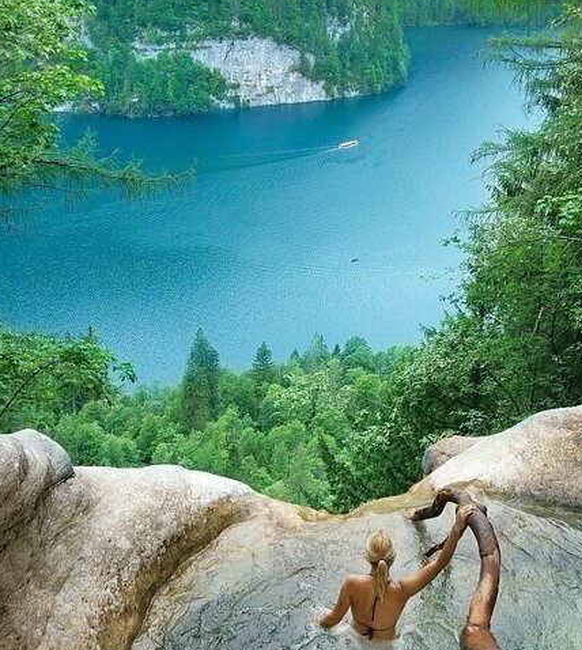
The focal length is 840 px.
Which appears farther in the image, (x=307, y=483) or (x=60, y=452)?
(x=307, y=483)

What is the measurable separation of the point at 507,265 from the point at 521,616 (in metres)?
7.01

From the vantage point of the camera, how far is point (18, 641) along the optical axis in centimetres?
539

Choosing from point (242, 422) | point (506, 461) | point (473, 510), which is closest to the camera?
point (473, 510)

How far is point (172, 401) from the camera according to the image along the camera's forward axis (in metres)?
34.7

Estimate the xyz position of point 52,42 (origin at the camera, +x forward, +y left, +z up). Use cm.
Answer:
(888, 259, 306)

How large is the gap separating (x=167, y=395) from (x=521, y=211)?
24.7 meters

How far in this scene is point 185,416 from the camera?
3385 centimetres

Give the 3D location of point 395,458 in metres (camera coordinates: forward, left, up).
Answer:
(13.30, -1.63, -2.05)

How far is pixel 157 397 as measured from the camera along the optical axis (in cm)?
3638

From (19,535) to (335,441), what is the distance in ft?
45.0

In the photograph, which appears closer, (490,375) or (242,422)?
(490,375)

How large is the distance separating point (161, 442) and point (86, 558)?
2322cm

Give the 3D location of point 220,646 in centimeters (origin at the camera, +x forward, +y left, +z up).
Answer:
(576, 45, -206)

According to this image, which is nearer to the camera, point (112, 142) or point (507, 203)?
point (507, 203)

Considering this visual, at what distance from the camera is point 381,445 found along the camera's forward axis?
13218mm

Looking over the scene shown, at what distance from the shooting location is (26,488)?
591 centimetres

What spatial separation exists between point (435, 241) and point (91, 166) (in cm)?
3538

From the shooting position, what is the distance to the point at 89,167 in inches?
441

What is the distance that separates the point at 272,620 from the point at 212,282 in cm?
3899

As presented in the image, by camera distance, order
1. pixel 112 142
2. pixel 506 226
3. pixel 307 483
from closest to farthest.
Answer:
1. pixel 506 226
2. pixel 307 483
3. pixel 112 142

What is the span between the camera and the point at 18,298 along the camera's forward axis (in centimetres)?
4080

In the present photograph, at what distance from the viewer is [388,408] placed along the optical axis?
15151mm
